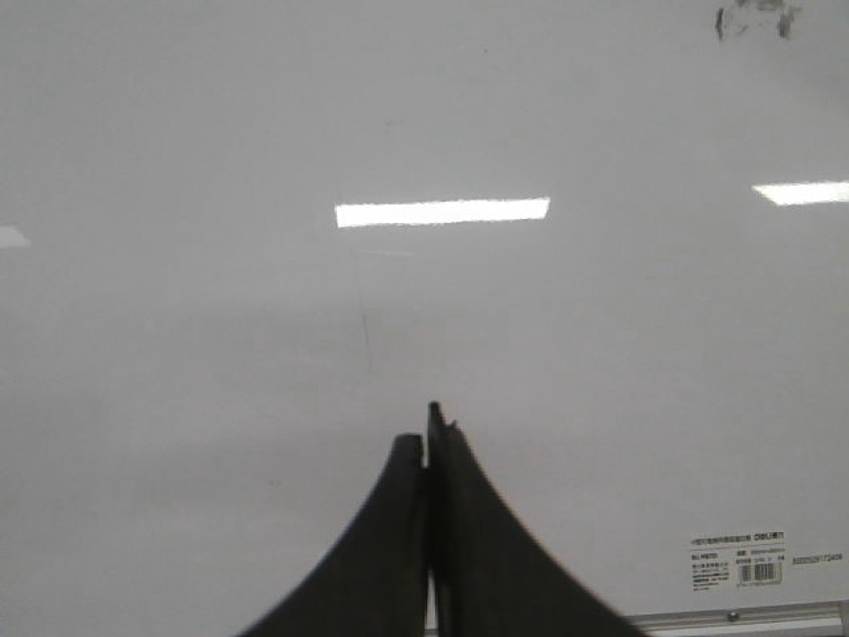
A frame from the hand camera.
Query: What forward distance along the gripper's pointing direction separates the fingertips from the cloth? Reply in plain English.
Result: No cloth in view, so I can't say.
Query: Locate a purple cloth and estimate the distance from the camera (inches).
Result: I can't find the purple cloth in this picture.
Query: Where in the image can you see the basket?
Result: I can't find the basket in this picture.
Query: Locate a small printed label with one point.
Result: (742, 559)
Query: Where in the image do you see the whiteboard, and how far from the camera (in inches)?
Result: (200, 345), 12.4 inches
